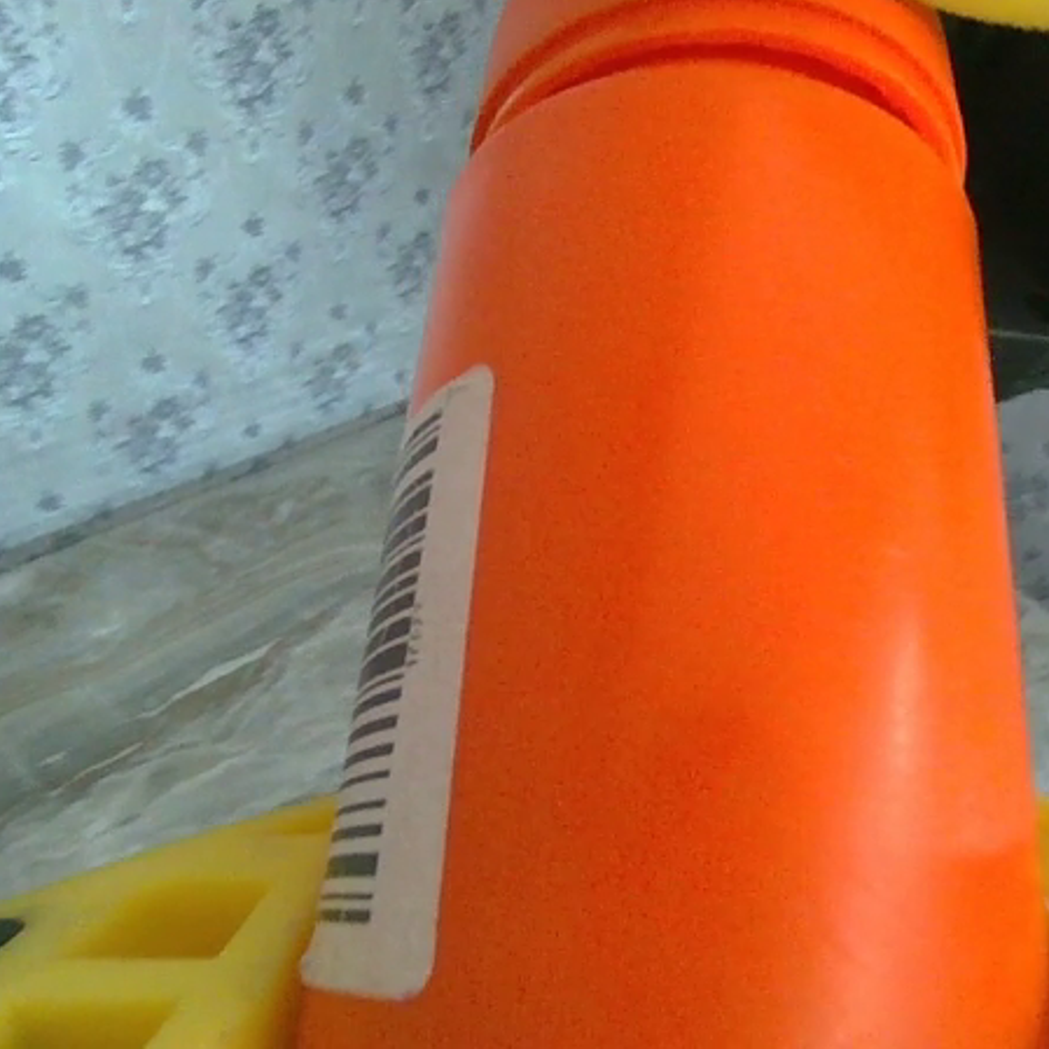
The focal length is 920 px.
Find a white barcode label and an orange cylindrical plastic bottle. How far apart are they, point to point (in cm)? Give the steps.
White barcode label: at (384, 867), depth ≈ 5.6 cm
Orange cylindrical plastic bottle: at (744, 804), depth ≈ 5.2 cm
Difference in the image plane ≈ 2.2 cm
Depth difference = 5.6 − 5.2 = 0.4 cm
Distance = √(difference in the image plane² + depth difference²) = √(2.2² + 0.4²) = 2.2 cm
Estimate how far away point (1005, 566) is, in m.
0.070
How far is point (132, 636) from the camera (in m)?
0.430
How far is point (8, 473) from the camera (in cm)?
43.4
